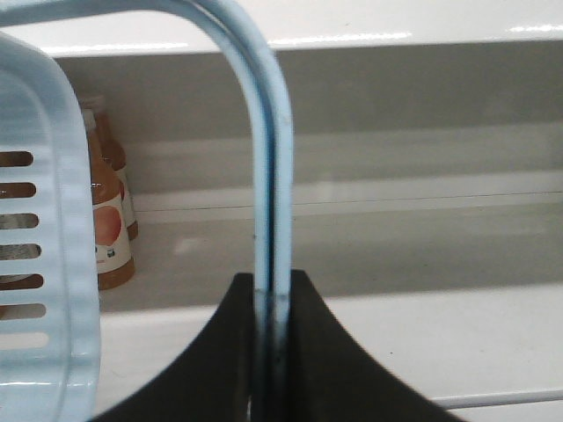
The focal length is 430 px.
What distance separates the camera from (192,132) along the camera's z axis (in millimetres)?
569

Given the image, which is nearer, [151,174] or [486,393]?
[486,393]

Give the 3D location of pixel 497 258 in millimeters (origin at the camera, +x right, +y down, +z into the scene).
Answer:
(255, 76, 497)

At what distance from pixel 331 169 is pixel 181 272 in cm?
26.9

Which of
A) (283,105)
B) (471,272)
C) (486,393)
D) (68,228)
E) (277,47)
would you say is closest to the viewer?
(283,105)

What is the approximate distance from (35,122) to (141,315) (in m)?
0.27

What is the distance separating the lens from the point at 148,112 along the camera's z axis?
1.811 ft

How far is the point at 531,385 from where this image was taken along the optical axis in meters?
0.34

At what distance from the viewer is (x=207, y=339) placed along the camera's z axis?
3.26 inches

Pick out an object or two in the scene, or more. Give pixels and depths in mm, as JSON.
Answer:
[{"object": "basket handle", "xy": [264, 150], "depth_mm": 99}]

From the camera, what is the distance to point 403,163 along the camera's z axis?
627mm

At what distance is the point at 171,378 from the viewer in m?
0.07

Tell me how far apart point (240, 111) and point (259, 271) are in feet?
1.52

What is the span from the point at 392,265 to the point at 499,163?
27.0 cm

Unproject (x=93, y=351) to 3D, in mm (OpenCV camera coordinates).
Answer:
(-95, 85, 233)

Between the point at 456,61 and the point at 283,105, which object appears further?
the point at 456,61

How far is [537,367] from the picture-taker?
0.36 m

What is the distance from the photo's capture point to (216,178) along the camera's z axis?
596 millimetres
